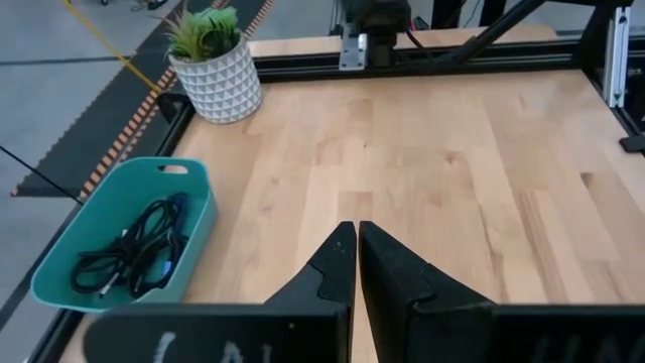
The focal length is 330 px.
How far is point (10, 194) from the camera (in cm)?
187.7
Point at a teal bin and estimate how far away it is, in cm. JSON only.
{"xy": [142, 182], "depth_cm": 46.0}
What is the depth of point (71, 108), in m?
2.30
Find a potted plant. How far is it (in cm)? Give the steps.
Position in the image: (209, 53)
Edges: (177, 75), (248, 49)
Span in pixels = √((248 - 177)² + (75 - 49)²) = 76 px
Physical span ≈ 12.4 cm
Distance = focal length · physical span / span in pixels = 330 · 12.4 / 76 = 53.8 cm
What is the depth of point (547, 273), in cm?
35.9
